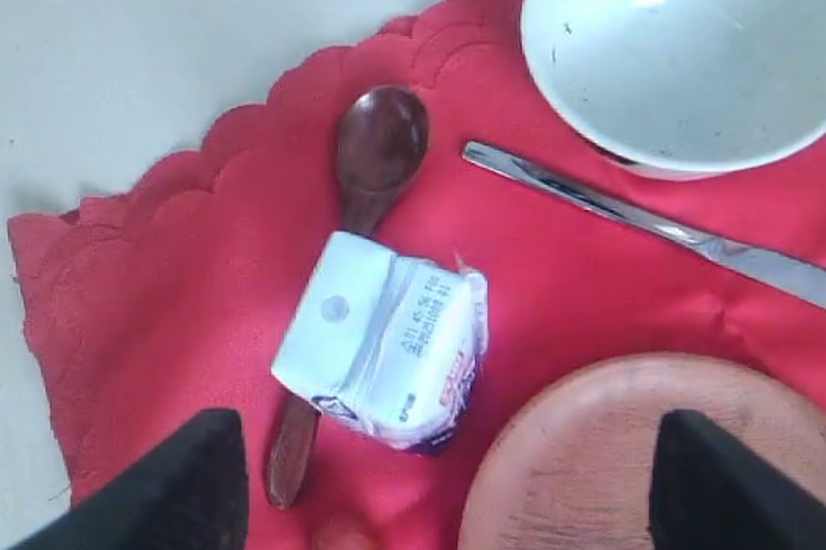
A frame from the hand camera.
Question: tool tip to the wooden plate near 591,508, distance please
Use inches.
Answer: Approx. 6.8 in

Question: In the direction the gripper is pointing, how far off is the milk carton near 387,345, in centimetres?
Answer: Approx. 8.4 cm

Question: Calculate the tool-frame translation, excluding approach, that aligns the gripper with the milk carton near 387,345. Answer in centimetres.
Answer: 1.6 cm to the left / 2.3 cm down

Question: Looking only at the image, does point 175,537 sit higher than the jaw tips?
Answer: No

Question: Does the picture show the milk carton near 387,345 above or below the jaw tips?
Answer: Above

